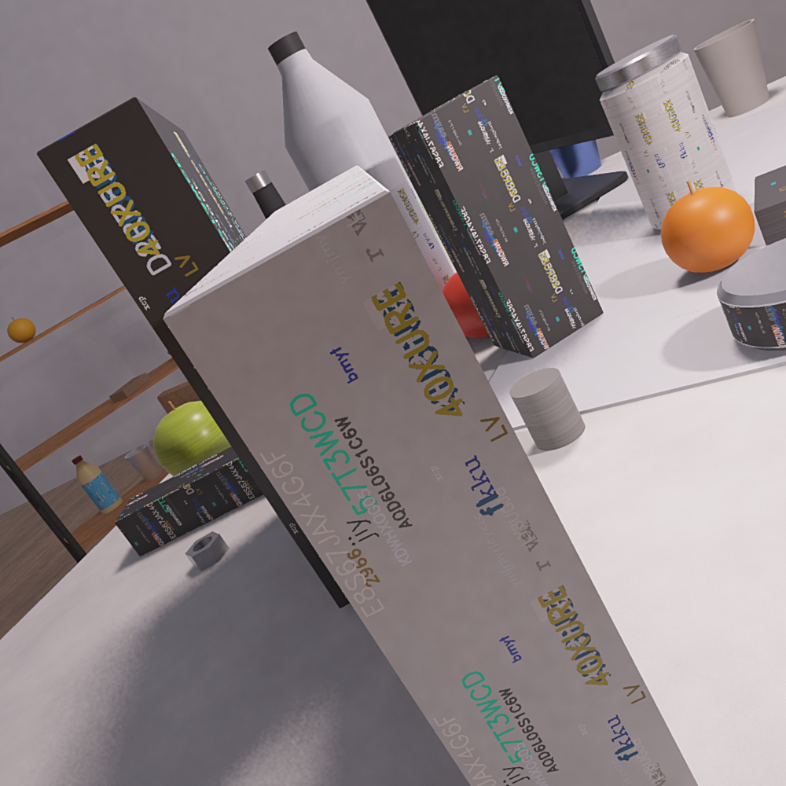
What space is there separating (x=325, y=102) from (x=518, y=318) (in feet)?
0.86

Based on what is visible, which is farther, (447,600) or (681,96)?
(681,96)

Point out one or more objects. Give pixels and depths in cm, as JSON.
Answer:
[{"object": "monitor", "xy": [527, 63], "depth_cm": 84.3}]

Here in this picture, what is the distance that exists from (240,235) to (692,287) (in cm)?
32.3

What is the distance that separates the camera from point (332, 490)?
6.92 inches

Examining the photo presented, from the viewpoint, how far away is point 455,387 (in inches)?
6.69

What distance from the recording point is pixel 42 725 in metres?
0.45

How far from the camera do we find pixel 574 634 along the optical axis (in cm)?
19.3

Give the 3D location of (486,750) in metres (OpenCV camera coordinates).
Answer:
(0.026, 0.098, 0.203)

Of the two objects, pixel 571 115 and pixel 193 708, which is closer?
pixel 193 708

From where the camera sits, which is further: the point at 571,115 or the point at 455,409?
the point at 571,115

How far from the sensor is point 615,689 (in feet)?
0.66

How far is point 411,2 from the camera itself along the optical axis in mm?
1039

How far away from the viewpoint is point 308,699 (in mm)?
347

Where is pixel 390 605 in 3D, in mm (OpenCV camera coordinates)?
(-1, 54, 187)

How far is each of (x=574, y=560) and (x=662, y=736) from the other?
0.209ft

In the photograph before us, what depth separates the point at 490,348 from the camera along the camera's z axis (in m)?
0.65
